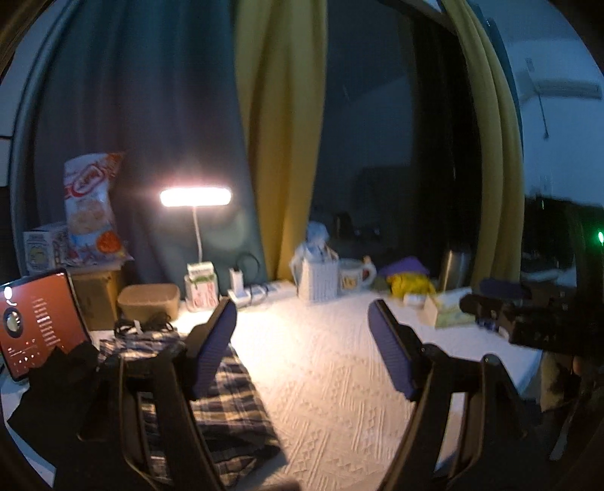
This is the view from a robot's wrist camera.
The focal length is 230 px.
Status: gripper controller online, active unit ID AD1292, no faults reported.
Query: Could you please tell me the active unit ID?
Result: AD1292
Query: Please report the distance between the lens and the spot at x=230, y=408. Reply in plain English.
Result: The distance from the camera to the spot at x=230, y=408 is 0.244 m.
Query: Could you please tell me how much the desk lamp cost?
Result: Sorry, the photo can't tell me that.
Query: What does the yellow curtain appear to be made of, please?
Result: Fabric.
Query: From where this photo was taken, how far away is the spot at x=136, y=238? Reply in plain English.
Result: The spot at x=136, y=238 sits 0.523 m from the camera.
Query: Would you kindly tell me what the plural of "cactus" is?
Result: Cacti or cactuses.
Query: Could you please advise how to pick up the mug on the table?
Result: Hold it upright, by the handle.
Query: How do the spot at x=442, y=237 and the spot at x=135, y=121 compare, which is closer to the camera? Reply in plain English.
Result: Between the spot at x=442, y=237 and the spot at x=135, y=121, the one closer to the camera is the spot at x=135, y=121.
